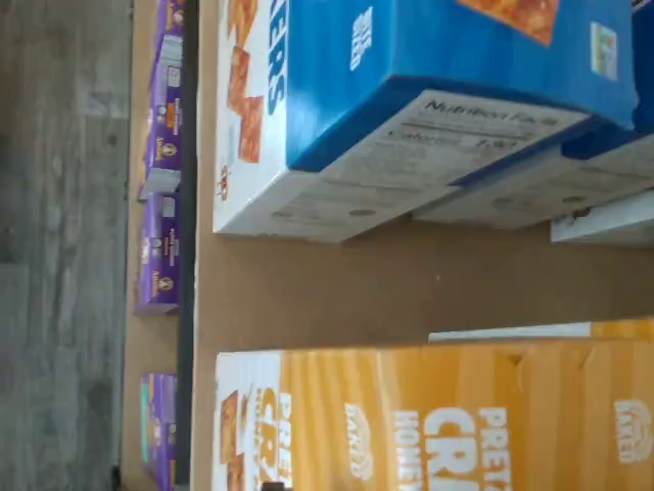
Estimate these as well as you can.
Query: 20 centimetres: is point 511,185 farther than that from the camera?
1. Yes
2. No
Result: 1.
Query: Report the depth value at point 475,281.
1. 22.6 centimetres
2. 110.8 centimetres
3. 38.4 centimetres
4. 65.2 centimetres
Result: 3.
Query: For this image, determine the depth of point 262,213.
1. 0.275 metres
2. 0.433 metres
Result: 1.
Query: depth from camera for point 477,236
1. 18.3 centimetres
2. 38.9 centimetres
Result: 2.
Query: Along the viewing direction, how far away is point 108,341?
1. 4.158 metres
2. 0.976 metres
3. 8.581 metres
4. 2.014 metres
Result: 2.
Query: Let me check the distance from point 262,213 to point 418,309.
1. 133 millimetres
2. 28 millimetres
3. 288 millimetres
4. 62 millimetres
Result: 1.
